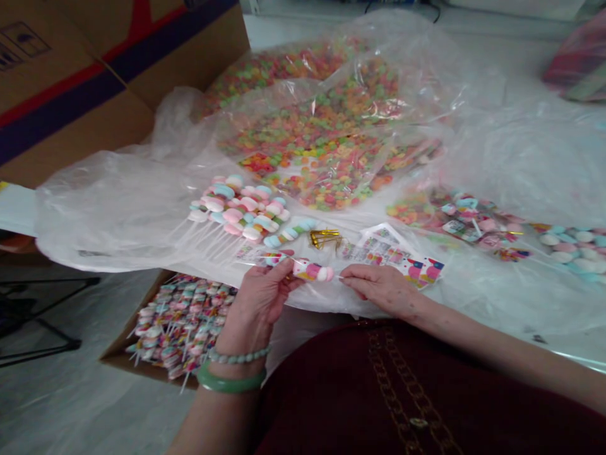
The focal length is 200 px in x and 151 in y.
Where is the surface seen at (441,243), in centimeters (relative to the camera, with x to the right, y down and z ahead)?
(24.0, 3.6, 33.3)

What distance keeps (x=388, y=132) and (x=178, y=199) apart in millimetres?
437

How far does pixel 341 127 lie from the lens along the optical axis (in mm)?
446

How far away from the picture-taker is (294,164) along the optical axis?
44.4 centimetres

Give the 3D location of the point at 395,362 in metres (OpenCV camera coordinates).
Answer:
(0.095, 0.183, 0.200)

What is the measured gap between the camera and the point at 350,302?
303 mm

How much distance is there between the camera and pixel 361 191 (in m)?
0.38

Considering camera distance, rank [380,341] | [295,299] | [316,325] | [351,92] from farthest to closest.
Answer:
[351,92] > [316,325] > [295,299] > [380,341]

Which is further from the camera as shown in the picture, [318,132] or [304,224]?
[318,132]

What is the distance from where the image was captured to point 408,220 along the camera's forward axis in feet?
1.15

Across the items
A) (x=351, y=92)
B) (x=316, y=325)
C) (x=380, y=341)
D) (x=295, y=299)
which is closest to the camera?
(x=380, y=341)

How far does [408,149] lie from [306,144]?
0.21 m

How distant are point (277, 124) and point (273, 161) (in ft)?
0.36

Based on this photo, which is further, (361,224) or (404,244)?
(361,224)

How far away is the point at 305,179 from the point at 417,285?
0.32 meters

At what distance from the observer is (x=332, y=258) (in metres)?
0.35

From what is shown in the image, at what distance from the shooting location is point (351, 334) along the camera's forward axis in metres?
0.30

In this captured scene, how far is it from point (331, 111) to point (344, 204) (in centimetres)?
27.5

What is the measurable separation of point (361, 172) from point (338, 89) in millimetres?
226

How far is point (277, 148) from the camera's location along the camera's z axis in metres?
0.45

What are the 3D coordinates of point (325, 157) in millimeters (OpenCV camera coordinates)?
(49, -202, 439)

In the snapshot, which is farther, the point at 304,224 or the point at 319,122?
the point at 319,122

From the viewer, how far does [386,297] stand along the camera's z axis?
0.758ft
